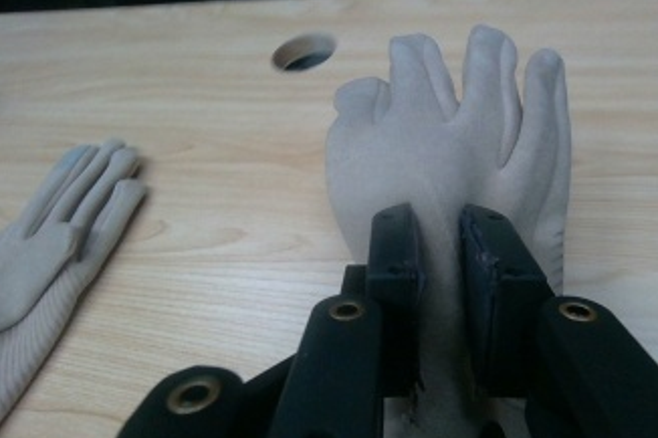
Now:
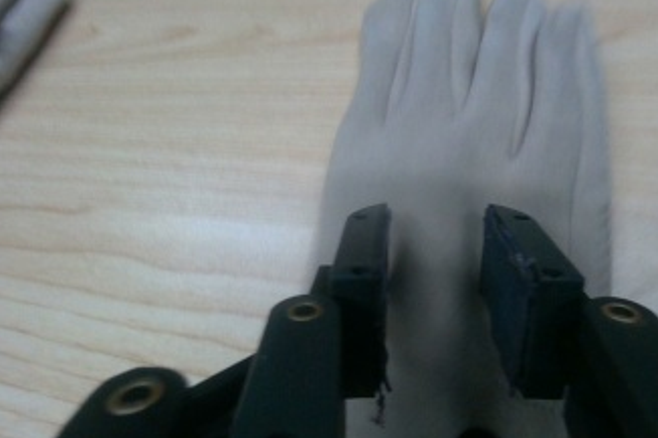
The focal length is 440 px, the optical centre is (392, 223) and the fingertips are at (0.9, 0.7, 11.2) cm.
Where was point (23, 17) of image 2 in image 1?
[109, 218]
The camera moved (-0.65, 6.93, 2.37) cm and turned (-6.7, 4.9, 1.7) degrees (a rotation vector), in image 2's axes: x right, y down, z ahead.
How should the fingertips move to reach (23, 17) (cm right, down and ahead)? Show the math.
Match in image 1: (109, 218)
Lens distortion: small
Corrected for the turn = (109, 218) rotated by (6.7, -4.9, -1.7) degrees = (49, 174)
Shift in y = 174 − 17 = 157 px
Pixels from centre = 174 − 223 = -49 px
Depth = (focal length × move down − pixels from centre × move ahead) ÷ shift = (440 × 6.93 − (-49) × 2.37) ÷ 157 = (3049.2 − (-116.13)) ÷ 157 = 3165.33 ÷ 157 = 20.2 cm
Right of the camera ≈ -17.1 cm
Down from the camera ≈ -9.6 cm
From the fingertips = (right, down, depth) − fingertips = (-17.1, -9.6, 20.2) − (0.9, 0.7, 11.2) = (-18.0, -10.3, 9.0) cm
Is that point where the fingertips would close? no
